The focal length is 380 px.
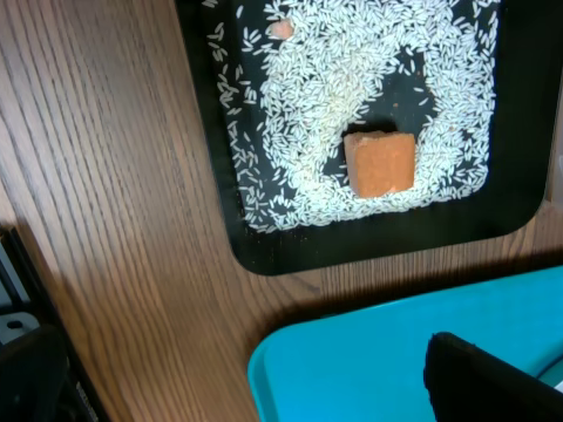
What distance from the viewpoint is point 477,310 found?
1.043 ft

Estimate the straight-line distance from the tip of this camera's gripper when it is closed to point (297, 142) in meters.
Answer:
0.17

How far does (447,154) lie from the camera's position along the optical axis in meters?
0.26

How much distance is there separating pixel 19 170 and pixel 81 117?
0.06 meters

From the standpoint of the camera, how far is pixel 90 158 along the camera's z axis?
236 millimetres

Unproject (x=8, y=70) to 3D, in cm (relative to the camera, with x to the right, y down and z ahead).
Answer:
(-16.1, -8.3, 21.0)

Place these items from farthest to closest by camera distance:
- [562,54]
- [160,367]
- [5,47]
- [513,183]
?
[160,367], [513,183], [562,54], [5,47]

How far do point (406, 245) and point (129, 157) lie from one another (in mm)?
195

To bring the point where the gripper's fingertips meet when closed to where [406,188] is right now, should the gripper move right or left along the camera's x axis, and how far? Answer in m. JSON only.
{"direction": "right", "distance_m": 0.087}

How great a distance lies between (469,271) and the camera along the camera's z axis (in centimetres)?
30.5

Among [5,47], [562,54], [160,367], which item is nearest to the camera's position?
[5,47]

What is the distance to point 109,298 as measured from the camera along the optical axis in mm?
280

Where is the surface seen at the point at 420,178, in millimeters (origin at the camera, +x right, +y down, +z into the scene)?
(92, -22, 264)

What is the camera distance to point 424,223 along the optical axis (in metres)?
0.27

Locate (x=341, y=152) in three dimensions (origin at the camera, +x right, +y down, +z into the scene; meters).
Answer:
(0.038, -0.037, 0.250)

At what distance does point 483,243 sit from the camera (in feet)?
0.97

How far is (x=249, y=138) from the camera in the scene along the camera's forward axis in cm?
24.0

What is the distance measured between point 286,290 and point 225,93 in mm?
152

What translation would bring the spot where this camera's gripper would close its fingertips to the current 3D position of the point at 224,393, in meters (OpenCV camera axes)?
(-0.041, 0.127, 0.237)

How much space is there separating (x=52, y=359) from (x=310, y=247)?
0.645 feet

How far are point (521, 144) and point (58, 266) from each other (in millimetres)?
327

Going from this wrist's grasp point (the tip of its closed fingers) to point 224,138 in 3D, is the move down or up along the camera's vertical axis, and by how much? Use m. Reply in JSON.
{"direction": "up", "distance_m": 0.079}

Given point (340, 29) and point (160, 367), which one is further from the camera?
point (160, 367)

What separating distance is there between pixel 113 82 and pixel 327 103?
130 millimetres

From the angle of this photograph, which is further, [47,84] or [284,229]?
[284,229]

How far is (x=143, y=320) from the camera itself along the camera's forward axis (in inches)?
11.47

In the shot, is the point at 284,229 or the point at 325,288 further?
the point at 325,288
